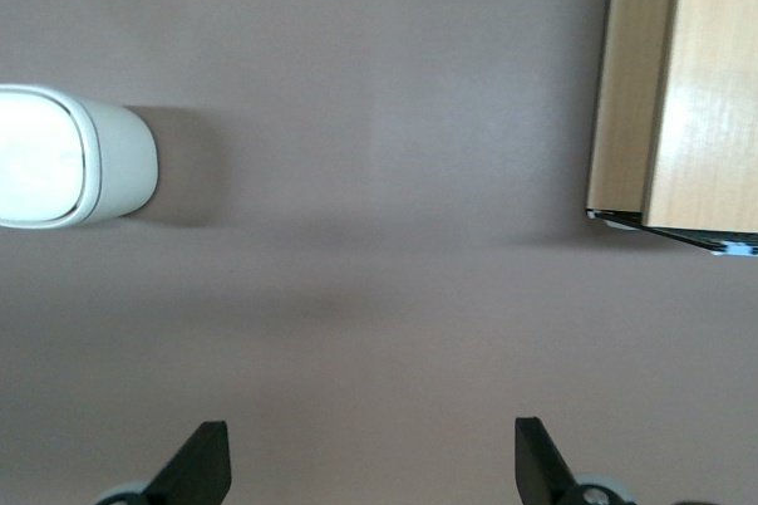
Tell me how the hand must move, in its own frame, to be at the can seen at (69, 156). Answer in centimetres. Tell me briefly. It's 29.7cm left, 10.0cm up and 29.1cm forward in the gripper's frame.
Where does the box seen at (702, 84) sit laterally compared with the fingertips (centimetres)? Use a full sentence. Seen from the wrist camera, the box seen at (702, 84) is offset from the fingertips by 24.8cm right.
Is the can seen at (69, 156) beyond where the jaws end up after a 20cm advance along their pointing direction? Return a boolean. True
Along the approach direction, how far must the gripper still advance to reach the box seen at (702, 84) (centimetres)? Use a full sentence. The gripper's remaining advance to be level with the box seen at (702, 84) is 25.8cm.
